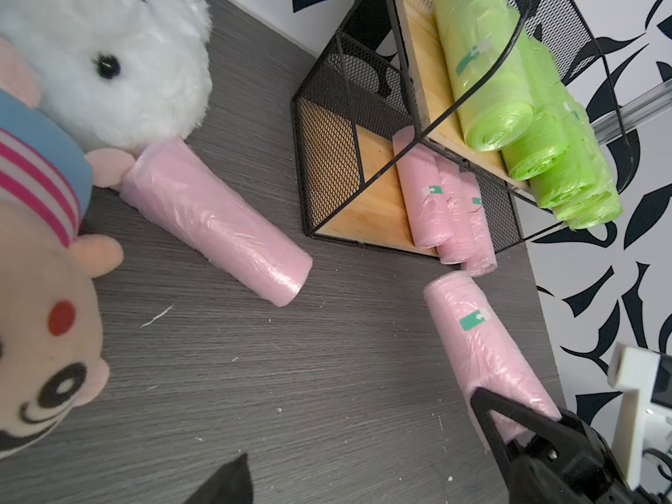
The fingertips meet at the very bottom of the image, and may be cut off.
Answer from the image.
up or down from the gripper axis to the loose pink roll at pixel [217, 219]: Up.
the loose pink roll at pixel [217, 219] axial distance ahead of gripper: 7.0 in.
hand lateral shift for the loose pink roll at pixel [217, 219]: 4.5 in to the left.
